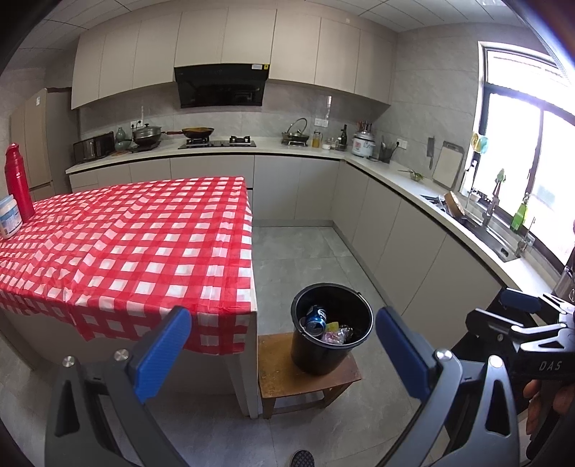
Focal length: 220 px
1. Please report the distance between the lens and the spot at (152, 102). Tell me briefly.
The spot at (152, 102) sits about 1.74 m away.
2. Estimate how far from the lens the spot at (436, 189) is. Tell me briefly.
Approximately 1.41 m.
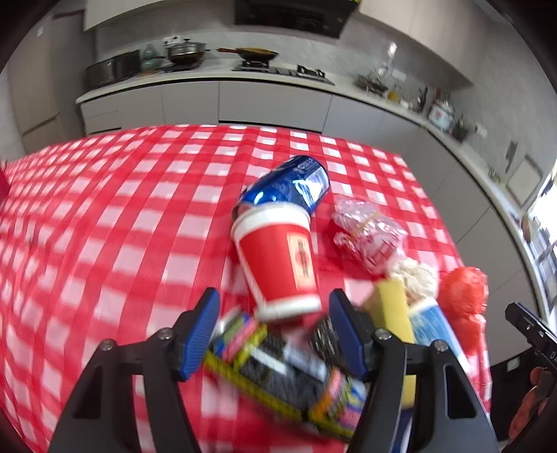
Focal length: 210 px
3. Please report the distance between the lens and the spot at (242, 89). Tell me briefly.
The spot at (242, 89) sits about 1.17 m away.
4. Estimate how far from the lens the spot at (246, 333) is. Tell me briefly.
Approximately 0.11 m.
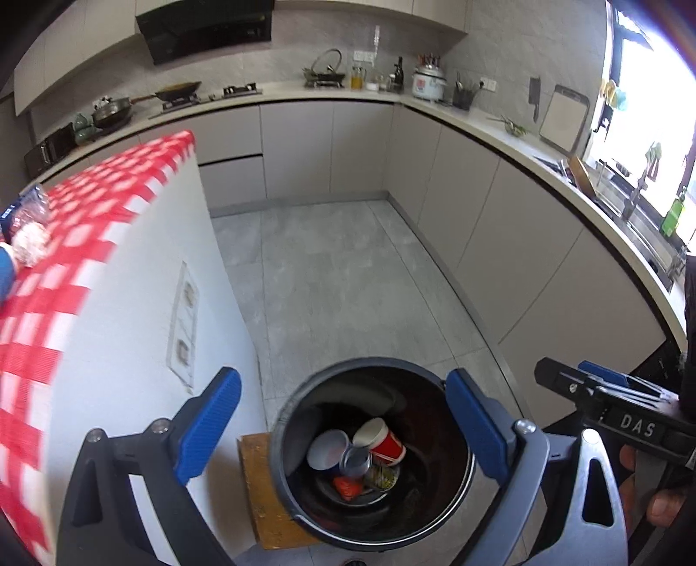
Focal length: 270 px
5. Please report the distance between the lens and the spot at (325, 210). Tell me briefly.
The spot at (325, 210) sits about 1.79 m away.
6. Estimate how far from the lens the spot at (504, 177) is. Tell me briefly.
Approximately 0.80 m.
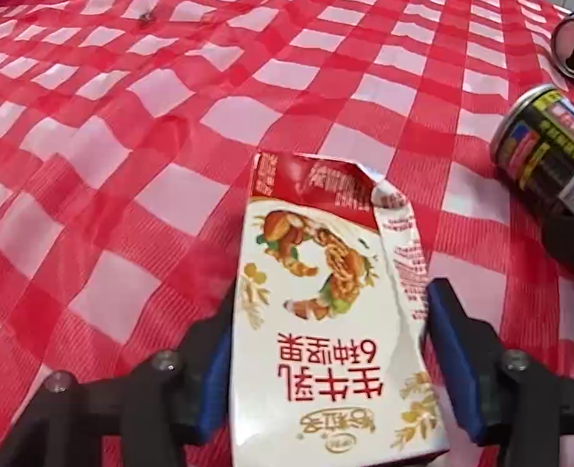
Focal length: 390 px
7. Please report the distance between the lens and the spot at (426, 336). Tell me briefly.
The spot at (426, 336) sits about 0.11 m away.
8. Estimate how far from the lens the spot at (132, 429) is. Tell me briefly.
Approximately 0.06 m.
